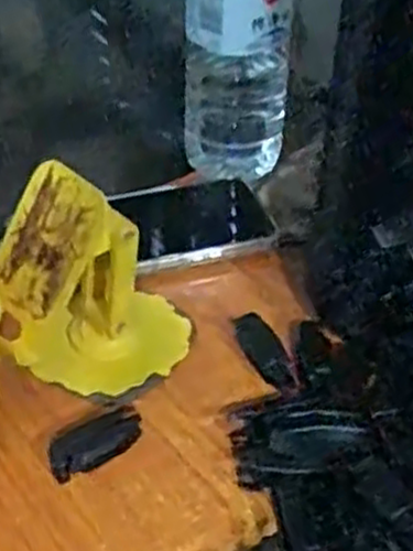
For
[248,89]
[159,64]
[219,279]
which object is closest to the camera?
[219,279]

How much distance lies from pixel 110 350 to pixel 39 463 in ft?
0.257

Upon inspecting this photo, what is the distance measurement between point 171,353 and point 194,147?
0.221 metres

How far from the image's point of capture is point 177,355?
17.58 inches

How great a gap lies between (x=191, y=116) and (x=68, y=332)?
22.2cm

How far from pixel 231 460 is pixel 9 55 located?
0.430 meters

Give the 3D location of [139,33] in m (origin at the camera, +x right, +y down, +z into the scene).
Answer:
(-0.055, -0.197, 0.668)

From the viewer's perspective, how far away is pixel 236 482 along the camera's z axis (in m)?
0.391

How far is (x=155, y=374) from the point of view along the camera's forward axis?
443 millimetres

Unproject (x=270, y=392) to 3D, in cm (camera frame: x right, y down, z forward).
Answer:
(3.3, 6.2, 43.4)

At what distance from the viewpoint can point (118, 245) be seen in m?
0.414

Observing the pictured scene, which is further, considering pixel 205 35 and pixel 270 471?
pixel 205 35

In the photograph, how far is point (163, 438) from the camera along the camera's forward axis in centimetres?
41.0

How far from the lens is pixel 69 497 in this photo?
38.0 centimetres

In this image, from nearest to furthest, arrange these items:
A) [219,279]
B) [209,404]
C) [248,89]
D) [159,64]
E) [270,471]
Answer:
[270,471] < [209,404] < [219,279] < [248,89] < [159,64]

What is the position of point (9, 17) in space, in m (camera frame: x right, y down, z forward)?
(-0.152, -0.199, 0.623)

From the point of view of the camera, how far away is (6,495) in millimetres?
384

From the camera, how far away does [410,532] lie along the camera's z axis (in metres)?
0.333

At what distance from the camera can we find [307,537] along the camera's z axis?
35.0 cm

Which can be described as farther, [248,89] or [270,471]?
[248,89]

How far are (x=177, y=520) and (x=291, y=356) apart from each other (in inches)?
4.63

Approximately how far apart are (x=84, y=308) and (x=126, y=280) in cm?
3.4

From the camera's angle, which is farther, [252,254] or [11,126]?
[11,126]
